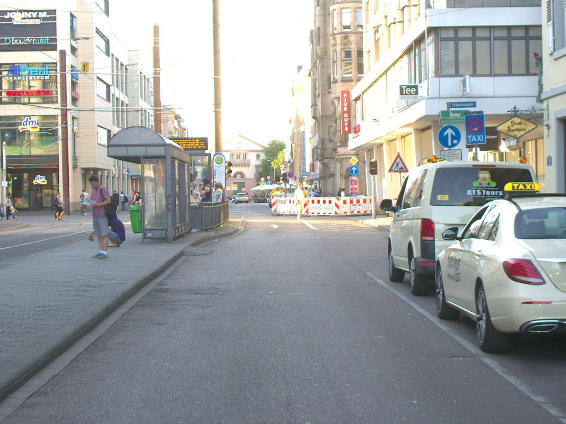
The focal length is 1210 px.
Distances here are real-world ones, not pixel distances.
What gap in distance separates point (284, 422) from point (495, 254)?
4101 millimetres

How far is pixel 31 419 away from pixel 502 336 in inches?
188

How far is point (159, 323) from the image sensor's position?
14.0 metres

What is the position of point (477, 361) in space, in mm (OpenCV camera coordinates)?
(1763, 1356, 11033)

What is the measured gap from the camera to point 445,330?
1331cm

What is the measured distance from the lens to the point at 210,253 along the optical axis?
2869 centimetres

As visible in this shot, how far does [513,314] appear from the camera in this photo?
10.8 meters

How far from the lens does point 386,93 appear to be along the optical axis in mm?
66417

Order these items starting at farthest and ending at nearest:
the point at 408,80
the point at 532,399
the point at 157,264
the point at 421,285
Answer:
the point at 408,80, the point at 157,264, the point at 421,285, the point at 532,399

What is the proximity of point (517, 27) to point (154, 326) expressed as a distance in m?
33.6

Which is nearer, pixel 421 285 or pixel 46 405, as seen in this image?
pixel 46 405

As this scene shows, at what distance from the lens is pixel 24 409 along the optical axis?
8557 millimetres

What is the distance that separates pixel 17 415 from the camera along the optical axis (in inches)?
328

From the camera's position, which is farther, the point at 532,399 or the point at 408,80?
the point at 408,80

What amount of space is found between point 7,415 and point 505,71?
3833 cm

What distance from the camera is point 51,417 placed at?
8214 mm

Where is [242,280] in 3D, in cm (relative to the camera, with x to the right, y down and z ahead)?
(-69, 116, 2068)

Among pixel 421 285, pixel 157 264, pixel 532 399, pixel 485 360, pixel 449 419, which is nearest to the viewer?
pixel 449 419

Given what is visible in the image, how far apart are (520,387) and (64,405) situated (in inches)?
139

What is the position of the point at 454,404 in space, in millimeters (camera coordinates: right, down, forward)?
(1249, 1390, 8824)

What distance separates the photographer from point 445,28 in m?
44.7

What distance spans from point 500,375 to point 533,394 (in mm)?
923

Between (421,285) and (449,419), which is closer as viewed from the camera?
(449,419)
